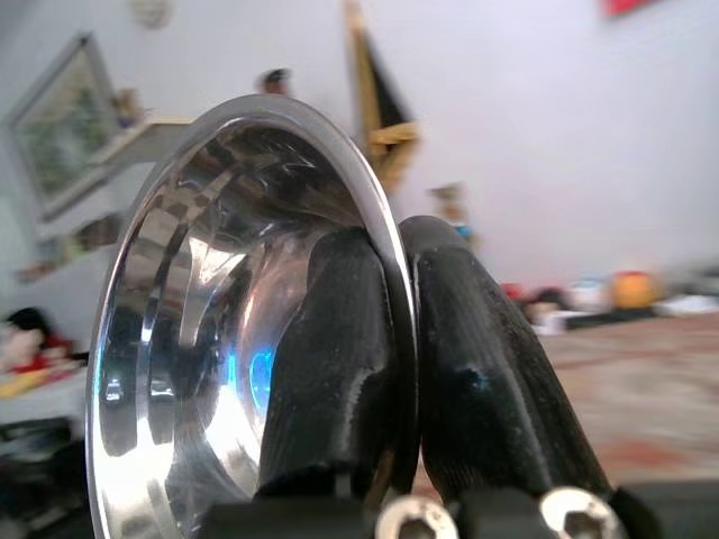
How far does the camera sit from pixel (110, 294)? 16.8 centimeters.
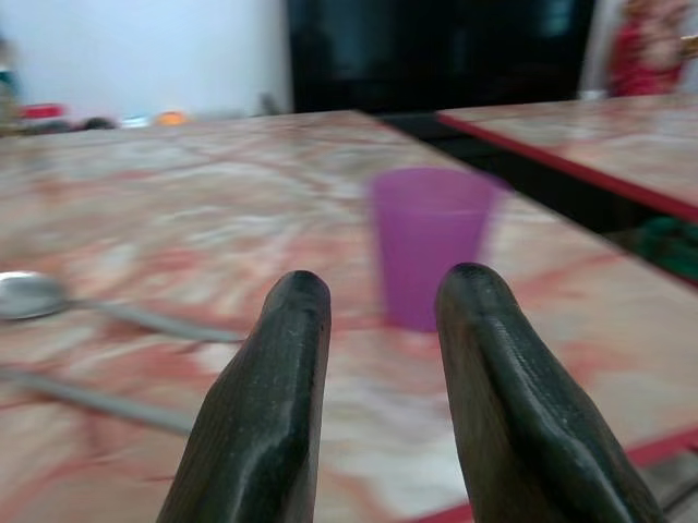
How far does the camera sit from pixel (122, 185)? 54.7 centimeters.
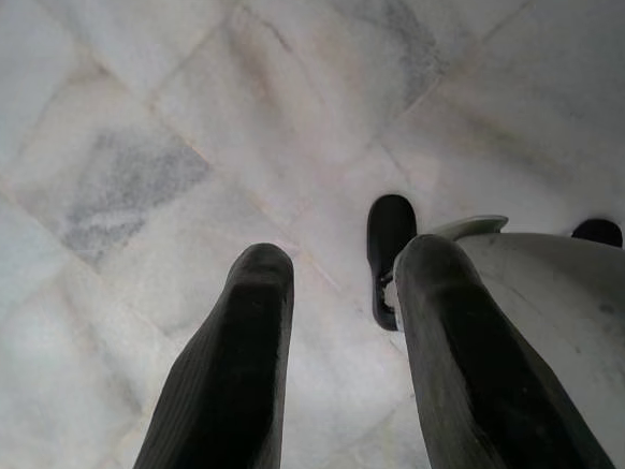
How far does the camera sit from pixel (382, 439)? 65.9 centimeters.
